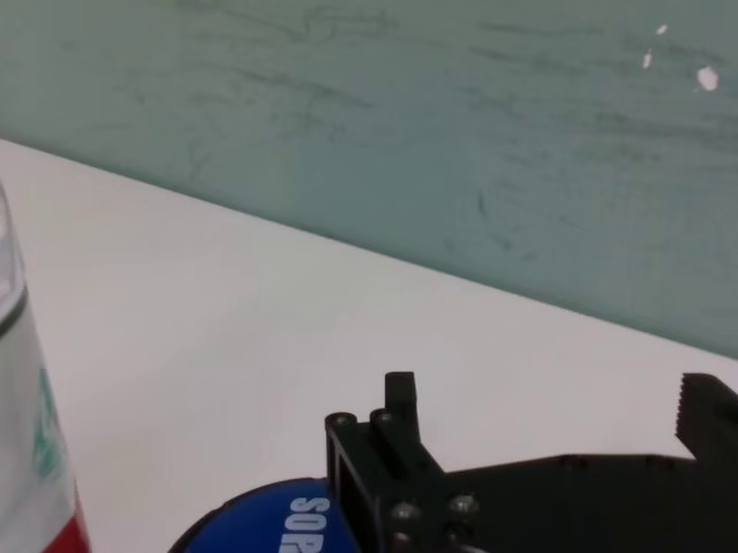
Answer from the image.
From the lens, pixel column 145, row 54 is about 53.2 cm away.
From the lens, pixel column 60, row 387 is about 31.9 cm away.
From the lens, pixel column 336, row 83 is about 42.3 cm away.
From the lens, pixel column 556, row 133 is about 34.5 cm away.
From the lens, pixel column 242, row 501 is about 19.6 cm away.
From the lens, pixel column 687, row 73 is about 29.8 cm away.
